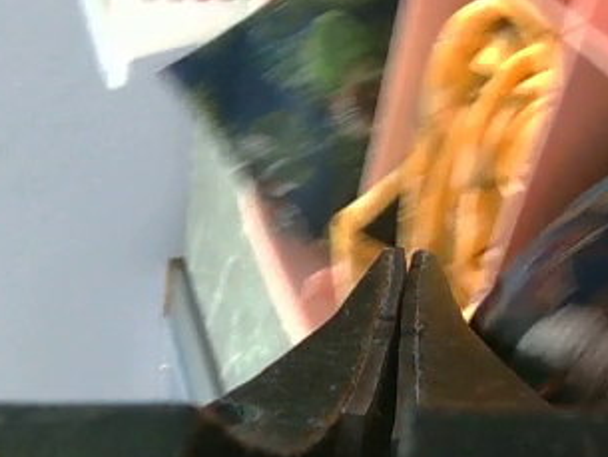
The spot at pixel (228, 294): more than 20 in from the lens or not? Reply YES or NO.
YES
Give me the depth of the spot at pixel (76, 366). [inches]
around 37.1 in
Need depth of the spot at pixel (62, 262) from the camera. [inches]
around 33.4 in
